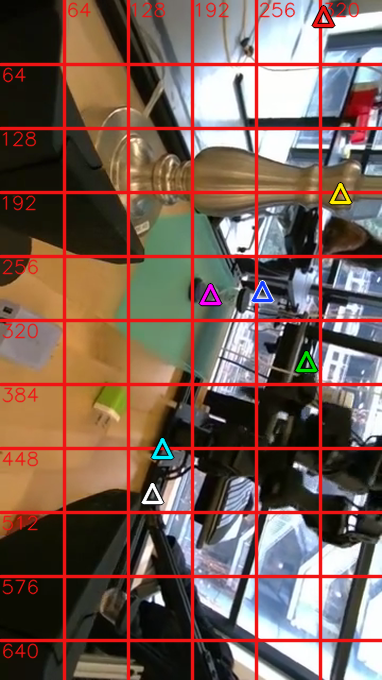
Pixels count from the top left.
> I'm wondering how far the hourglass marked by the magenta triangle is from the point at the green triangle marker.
67.2 cm.
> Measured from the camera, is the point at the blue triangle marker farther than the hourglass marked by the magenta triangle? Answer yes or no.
Yes.
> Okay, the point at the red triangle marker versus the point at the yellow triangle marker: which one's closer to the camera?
The point at the yellow triangle marker.
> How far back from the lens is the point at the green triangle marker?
117.2 cm.
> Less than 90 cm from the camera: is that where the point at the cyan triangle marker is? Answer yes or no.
Yes.
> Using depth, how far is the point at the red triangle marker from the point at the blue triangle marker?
362.6 cm.
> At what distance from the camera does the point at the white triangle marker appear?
64.5 cm.
